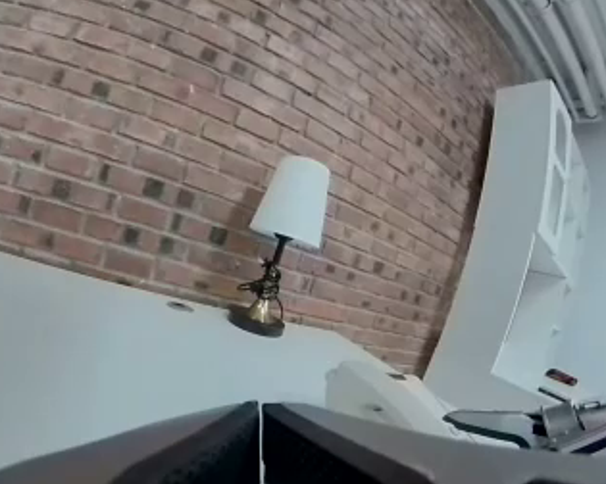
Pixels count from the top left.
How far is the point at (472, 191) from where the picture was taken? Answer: 1195 millimeters
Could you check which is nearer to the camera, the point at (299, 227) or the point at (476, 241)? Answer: The point at (299, 227)
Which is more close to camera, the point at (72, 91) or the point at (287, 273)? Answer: The point at (72, 91)
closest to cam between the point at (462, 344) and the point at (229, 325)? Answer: The point at (229, 325)
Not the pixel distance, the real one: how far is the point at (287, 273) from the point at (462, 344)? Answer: 740 millimeters
